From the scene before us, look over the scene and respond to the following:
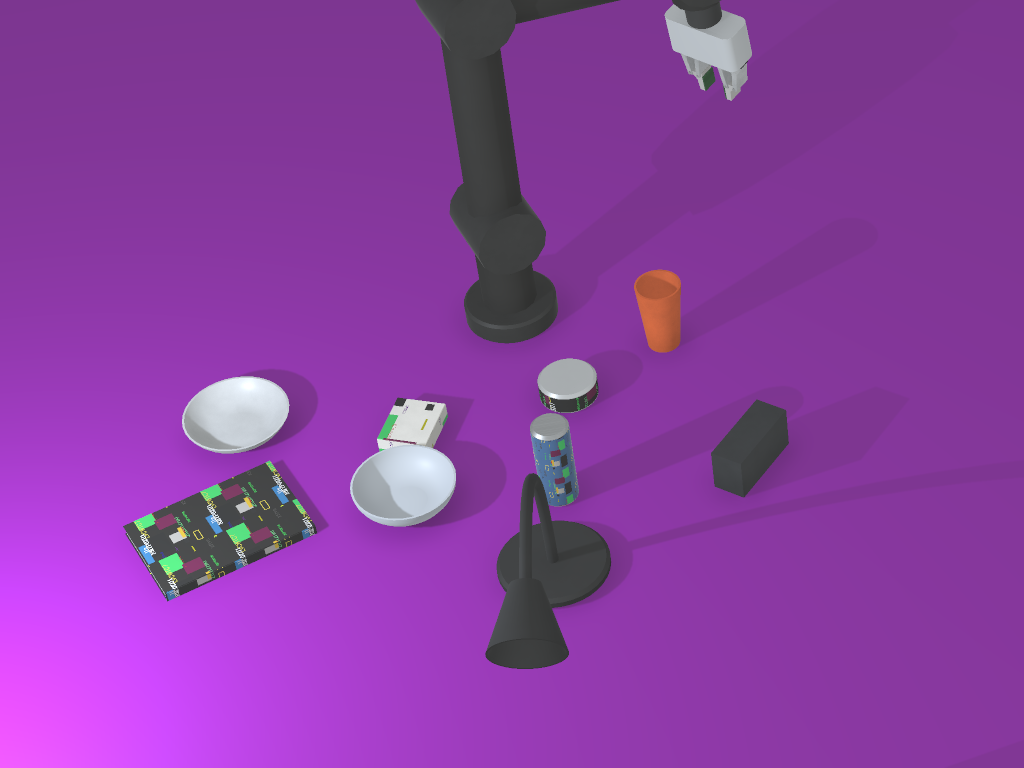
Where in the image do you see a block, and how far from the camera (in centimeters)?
(750, 448), 386.3 centimeters

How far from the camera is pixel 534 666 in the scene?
135.90 inches

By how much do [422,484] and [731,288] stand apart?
0.578 meters

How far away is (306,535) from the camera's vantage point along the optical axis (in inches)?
154.74

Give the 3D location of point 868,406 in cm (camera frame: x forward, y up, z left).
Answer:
(398.7, -3.1, -49.9)

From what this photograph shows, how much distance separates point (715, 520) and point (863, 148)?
82.5 centimetres

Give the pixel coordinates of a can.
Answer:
[568,385]

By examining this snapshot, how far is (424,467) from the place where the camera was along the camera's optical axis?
3985 mm

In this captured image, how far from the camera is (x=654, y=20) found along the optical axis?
15.528ft

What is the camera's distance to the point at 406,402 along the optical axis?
4.073 metres

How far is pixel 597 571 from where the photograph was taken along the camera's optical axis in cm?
379.3

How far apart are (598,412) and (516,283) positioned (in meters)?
0.239

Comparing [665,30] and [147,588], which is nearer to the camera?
[147,588]

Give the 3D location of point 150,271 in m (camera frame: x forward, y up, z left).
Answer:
(4.409, 0.174, 0.559)

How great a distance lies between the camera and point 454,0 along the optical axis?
3.791m

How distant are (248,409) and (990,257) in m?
1.109

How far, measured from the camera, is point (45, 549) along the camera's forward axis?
156.76 inches

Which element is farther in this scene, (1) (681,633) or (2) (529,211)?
(2) (529,211)

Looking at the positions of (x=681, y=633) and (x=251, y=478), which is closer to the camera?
(x=681, y=633)
